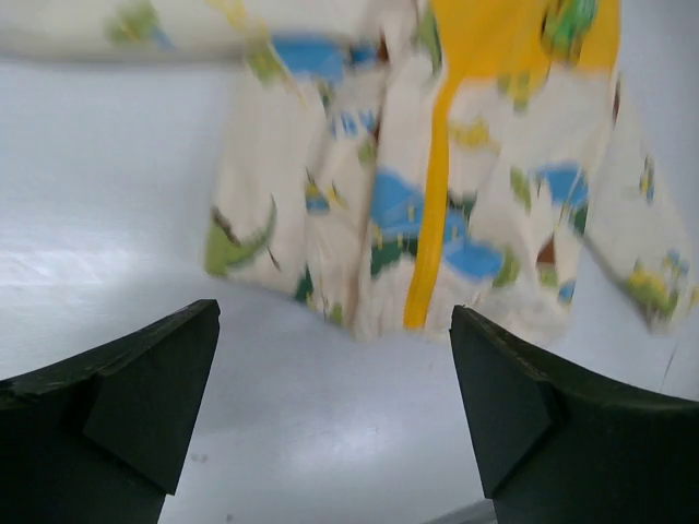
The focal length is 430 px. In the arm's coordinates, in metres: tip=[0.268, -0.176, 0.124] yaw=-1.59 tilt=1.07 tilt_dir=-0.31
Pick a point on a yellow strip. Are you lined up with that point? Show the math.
Yellow strip: pixel (428, 217)
Spot straight below the gripper: (249, 313)
Error right in the picture ~ 0.096 m
Error up in the picture ~ 0.059 m
Picture right, in the arm's axes = (cos(yaw), sin(yaw)) = (cos(-1.59), sin(-1.59)) = (-0.019, -1.000)
Picture up, in the arm's axes = (-sin(yaw), cos(yaw)) = (1.000, -0.019)
Move = error right * picture right + error up * picture up = 0.096 * (-0.019, -1.000) + 0.059 * (1.000, -0.019) = (0.057, -0.097) m
Goal = tip + move = (0.268, -0.176) + (0.057, -0.097) = (0.325, -0.273) m
Length of the move = sqrt(0.057**2 + (-0.097)**2) = 0.113 m
Lined up (within 0.02 m)? 0.113 >= 0.02, so no
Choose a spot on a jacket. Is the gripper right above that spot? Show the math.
Jacket: pixel (327, 187)
Spot straight below the gripper: (249, 313)
Error right in the picture ~ 0.038 m
Error up in the picture ~ 0.075 m
Picture right, in the arm's axes = (cos(yaw), sin(yaw)) = (cos(-1.59), sin(-1.59)) = (-0.019, -1.000)
Picture up, in the arm's axes = (-sin(yaw), cos(yaw)) = (1.000, -0.019)
Move = error right * picture right + error up * picture up = 0.038 * (-0.019, -1.000) + 0.075 * (1.000, -0.019) = (0.074, -0.039) m
Goal = tip + move = (0.268, -0.176) + (0.074, -0.039) = (0.342, -0.215) m
Length of the move = sqrt(0.074**2 + (-0.039)**2) = 0.084 m
Lined up (within 0.02 m)? 0.084 >= 0.02, so no
